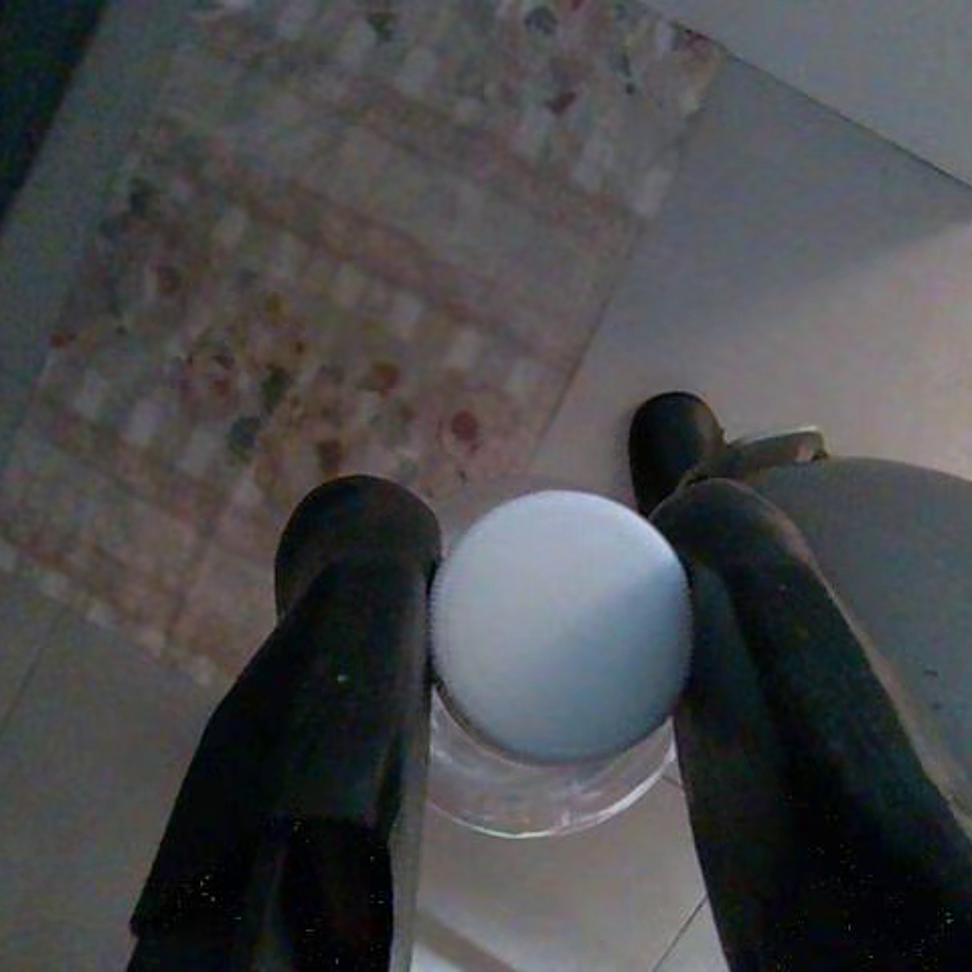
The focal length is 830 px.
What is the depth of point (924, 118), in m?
0.531
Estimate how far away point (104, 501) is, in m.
0.684
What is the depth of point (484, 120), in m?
0.614
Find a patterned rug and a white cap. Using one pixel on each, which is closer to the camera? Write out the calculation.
Patterned rug: pixel (383, 203), depth ≈ 62.8 cm
White cap: pixel (561, 606), depth ≈ 8.1 cm
Compare the depths: 8.1 < 62.8
Closer to the camera: white cap
